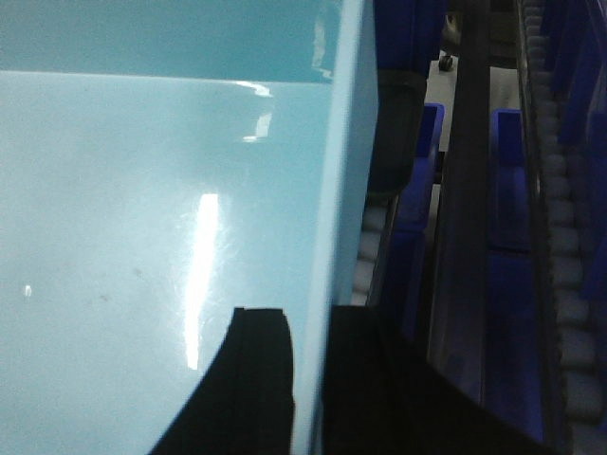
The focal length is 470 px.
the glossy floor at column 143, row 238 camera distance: 207 millimetres
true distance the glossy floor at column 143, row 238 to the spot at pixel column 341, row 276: 111 millimetres
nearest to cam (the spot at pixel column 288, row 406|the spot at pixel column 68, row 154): the spot at pixel column 288, row 406
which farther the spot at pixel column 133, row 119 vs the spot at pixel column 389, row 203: the spot at pixel column 389, row 203
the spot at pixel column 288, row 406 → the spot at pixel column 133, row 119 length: 179 millimetres
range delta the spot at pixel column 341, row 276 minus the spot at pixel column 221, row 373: 44 millimetres
